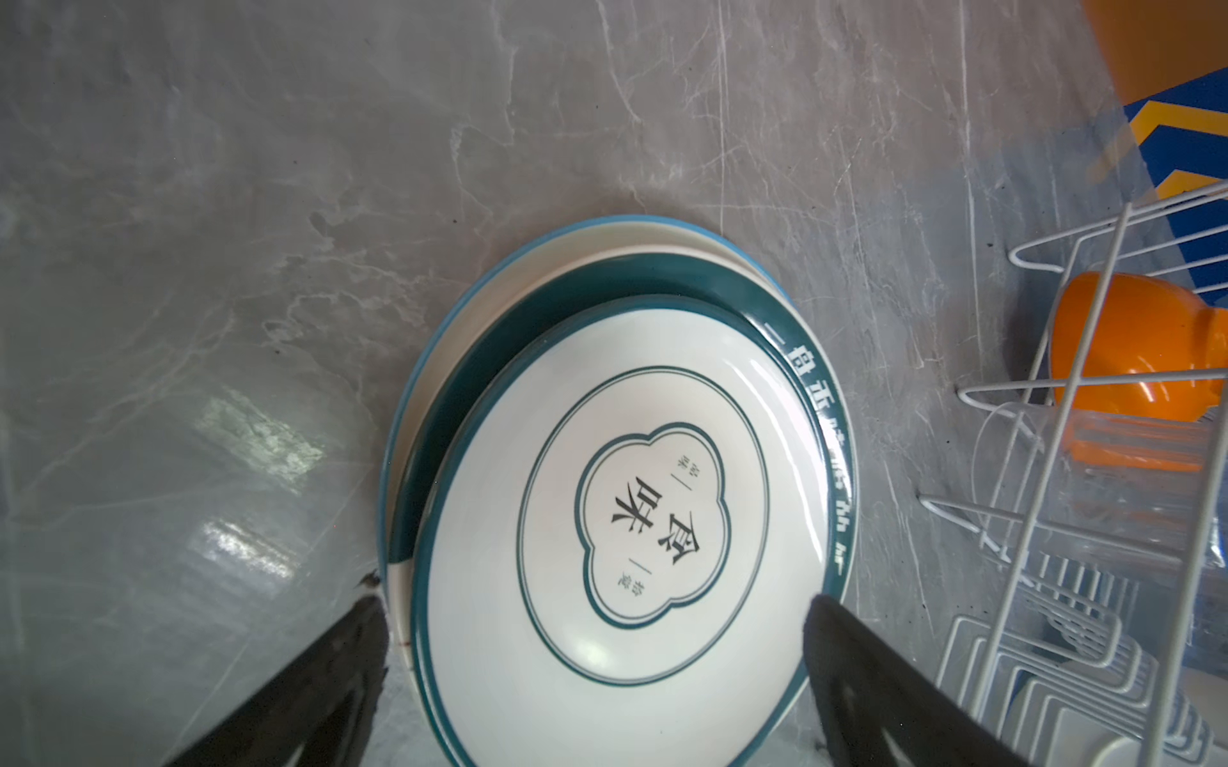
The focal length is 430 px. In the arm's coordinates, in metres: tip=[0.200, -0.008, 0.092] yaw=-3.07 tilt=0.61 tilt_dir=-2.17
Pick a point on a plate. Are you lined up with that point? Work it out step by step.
Plate: pixel (637, 525)
Spot straight below the gripper: (526, 536)
Error right in the picture ≈ 0.046 m
Error up in the picture ≈ -0.003 m
Picture right, in the arm's axes = (cos(yaw), sin(yaw)) = (cos(-3.07), sin(-3.07)) = (-0.997, -0.072)
Picture up, in the arm's axes = (-sin(yaw), cos(yaw)) = (0.072, -0.997)
Move = error right × picture right + error up × picture up = 0.046 × (-0.997, -0.072) + (-0.003) × (0.072, -0.997) = (-0.046, 0.000) m
New position = tip + move = (0.200, -0.008) + (-0.046, 0.000) = (0.154, -0.008) m
Length of the move = √((-0.046)² + 0.000²) = 0.046 m
Lined up (within 0.02 m)? 0.046 ≥ 0.02, so no
